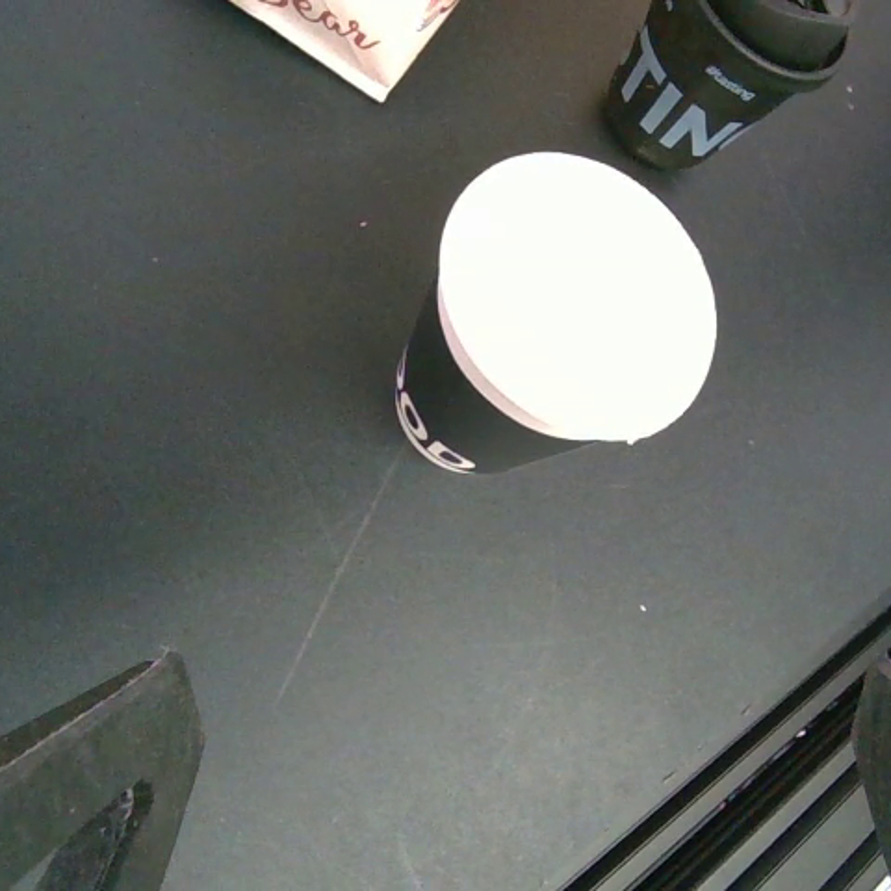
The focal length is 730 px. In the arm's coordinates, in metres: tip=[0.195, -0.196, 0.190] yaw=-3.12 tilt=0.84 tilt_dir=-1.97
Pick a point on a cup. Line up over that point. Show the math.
Cup: pixel (567, 329)
Spot straight below the gripper: (312, 686)
Error right in the image ≈ 0.044 m
Error up in the image ≈ 0.096 m
Image right, in the arm's axes = (cos(yaw), sin(yaw)) = (cos(-3.12), sin(-3.12)) = (-1.000, -0.022)
Image up, in the arm's axes = (-sin(yaw), cos(yaw)) = (0.022, -1.000)
Move = error right · image right + error up · image up = 0.044 · (-1.000, -0.022) + 0.096 · (0.022, -1.000) = (-0.042, -0.097) m
Goal = tip + move = (0.195, -0.196) + (-0.042, -0.097) = (0.153, -0.293) m
Distance to move = √((-0.042)² + (-0.097)²) = 0.106 m
Lined up already (within 0.02 m)? 0.106 ≥ 0.02, so no
